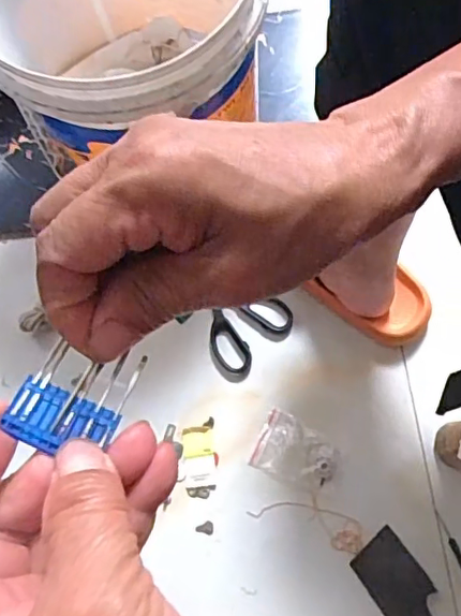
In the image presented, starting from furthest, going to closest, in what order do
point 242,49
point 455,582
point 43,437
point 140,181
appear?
point 455,582 > point 242,49 > point 43,437 > point 140,181

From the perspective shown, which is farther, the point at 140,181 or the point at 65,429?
the point at 65,429

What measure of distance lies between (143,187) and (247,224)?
0.102 feet

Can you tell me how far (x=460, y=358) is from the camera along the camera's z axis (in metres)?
0.624

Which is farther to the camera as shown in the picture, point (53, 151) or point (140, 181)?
point (53, 151)

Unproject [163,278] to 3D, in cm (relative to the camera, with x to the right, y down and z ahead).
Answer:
(-2.0, -0.9, 18.9)

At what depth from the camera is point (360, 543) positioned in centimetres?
60.3

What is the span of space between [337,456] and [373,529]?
0.251 feet

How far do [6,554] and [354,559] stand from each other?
48.9 cm

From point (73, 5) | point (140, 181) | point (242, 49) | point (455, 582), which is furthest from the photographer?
point (73, 5)

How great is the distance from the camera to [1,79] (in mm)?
507

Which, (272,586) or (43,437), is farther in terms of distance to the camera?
(272,586)

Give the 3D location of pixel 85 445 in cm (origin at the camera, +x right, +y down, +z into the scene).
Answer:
(-4.3, 4.1, 18.9)

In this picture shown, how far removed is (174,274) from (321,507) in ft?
1.599

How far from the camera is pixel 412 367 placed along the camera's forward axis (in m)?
0.640

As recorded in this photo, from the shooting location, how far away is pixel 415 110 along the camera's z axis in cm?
19.6

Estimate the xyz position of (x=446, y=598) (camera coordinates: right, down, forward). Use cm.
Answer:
(20.4, 27.3, 57.8)

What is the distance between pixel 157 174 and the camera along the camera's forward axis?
16.6 centimetres

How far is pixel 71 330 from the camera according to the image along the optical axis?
193mm

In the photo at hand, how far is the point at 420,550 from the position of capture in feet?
1.948

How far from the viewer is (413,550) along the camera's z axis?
0.595 metres

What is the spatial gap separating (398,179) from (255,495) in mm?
492

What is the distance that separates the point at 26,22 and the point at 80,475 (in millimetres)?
621
